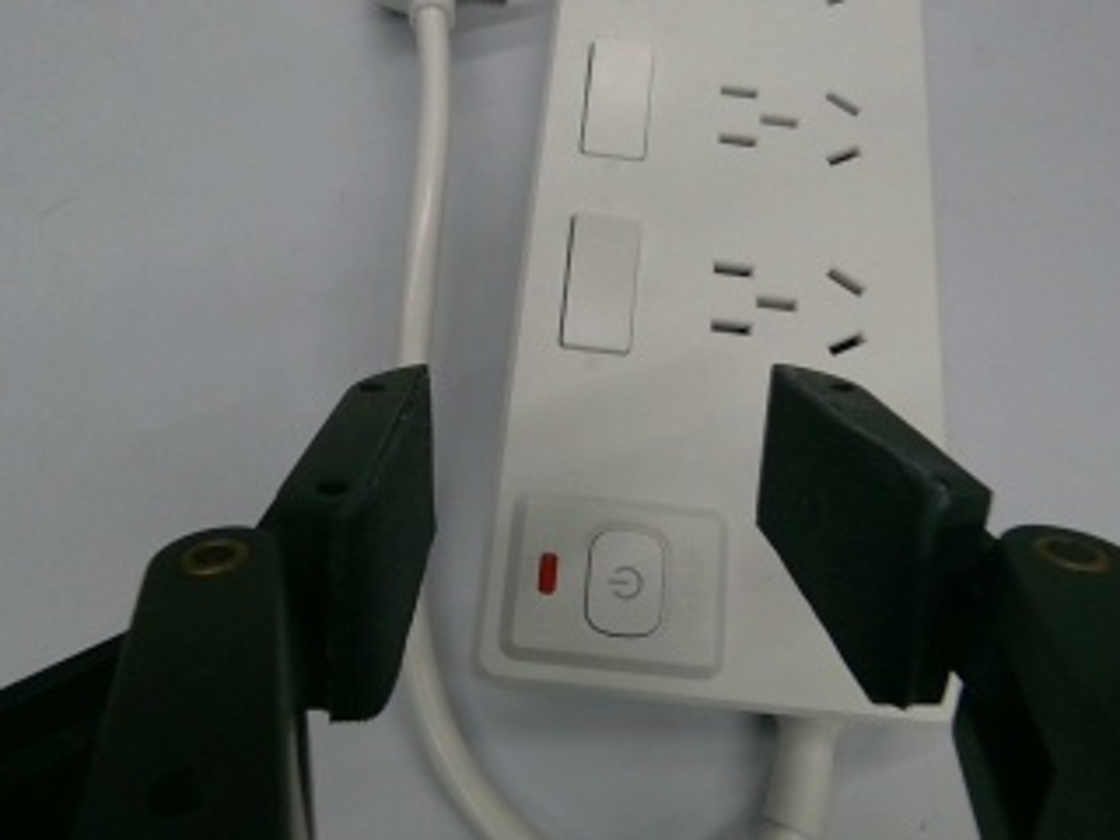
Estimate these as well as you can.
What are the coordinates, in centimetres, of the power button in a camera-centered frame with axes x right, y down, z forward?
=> (1.4, 2.9, 13.1)
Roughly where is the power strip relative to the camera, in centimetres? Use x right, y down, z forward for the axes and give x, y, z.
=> (3.8, -3.7, 15.5)
